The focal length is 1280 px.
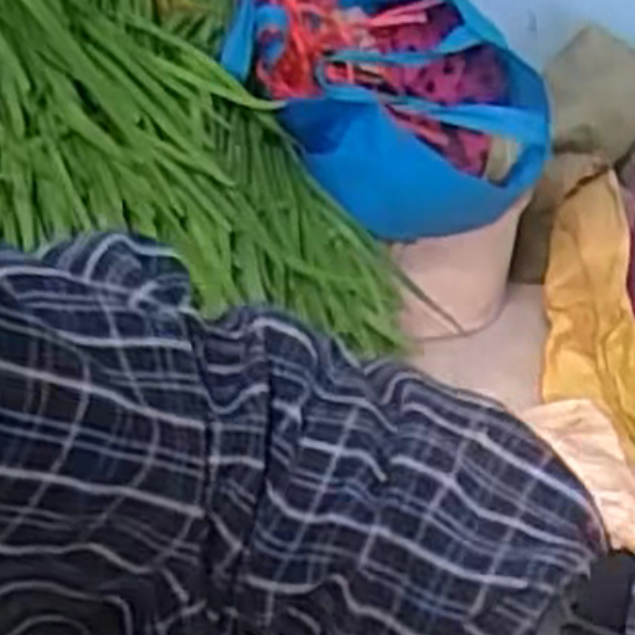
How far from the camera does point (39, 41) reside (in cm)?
92.2

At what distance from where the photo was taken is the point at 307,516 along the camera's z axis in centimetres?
35.0

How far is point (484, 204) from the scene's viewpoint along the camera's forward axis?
994 millimetres

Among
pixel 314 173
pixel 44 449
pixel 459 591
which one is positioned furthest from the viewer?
pixel 314 173

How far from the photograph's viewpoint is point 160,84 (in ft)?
3.160

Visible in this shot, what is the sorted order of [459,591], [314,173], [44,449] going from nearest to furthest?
[44,449]
[459,591]
[314,173]

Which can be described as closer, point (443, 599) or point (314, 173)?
point (443, 599)

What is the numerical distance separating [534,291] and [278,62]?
34.5 cm

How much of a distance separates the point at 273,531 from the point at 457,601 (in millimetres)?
54

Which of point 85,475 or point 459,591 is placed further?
point 459,591

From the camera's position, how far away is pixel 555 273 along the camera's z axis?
109.6cm

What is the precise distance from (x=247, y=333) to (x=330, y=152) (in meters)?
0.651

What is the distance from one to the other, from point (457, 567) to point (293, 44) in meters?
0.694

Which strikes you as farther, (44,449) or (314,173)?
(314,173)

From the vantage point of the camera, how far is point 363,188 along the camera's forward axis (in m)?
1.016

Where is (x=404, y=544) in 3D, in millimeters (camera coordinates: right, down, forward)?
(23, 62, 344)

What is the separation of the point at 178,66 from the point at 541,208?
349 mm

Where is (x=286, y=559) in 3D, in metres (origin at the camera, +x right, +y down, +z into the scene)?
(-0.008, 0.066, 0.347)

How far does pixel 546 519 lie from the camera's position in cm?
35.5

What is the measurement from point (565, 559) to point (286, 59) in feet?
2.279

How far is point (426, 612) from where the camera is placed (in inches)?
13.37

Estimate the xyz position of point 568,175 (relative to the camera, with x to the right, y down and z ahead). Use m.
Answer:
(0.220, -0.125, 1.116)

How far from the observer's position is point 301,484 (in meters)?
0.355
